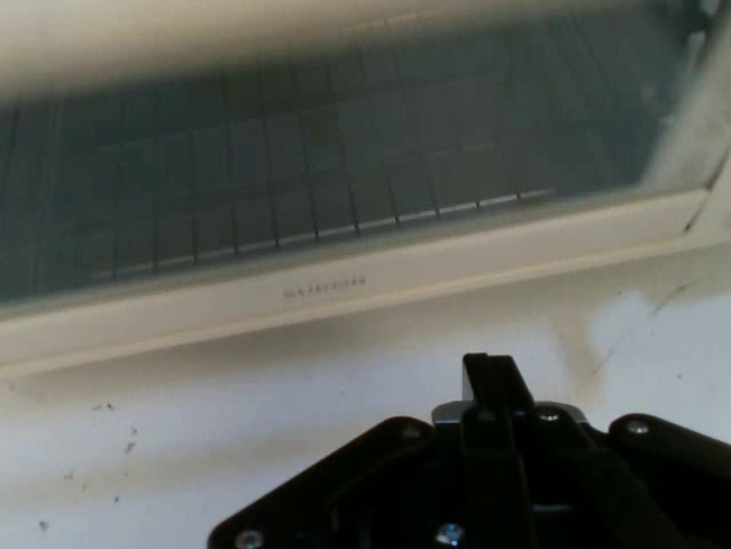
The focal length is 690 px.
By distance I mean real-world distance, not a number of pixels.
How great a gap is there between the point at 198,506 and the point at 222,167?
0.211 m

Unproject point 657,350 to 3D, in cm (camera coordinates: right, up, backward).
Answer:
(17.4, -4.6, -41.6)

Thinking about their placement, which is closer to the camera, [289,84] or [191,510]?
[191,510]

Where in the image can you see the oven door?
(342, 286)

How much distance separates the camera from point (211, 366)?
1.438 feet

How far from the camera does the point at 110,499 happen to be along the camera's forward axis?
392mm

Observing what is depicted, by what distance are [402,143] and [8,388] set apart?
30.0 cm

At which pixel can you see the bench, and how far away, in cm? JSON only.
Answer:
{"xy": [229, 434], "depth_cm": 39.9}

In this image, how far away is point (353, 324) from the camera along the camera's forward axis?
44.9 cm

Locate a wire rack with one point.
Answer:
[321,196]

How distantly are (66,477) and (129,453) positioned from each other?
38 mm

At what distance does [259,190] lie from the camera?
1.452ft

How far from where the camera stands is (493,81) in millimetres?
465

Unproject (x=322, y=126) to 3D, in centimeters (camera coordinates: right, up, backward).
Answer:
(-3.0, 10.0, -46.8)

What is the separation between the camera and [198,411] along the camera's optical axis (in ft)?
1.364

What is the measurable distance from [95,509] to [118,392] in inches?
2.90

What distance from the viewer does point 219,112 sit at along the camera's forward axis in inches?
18.79

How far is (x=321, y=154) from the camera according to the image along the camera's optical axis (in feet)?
1.491
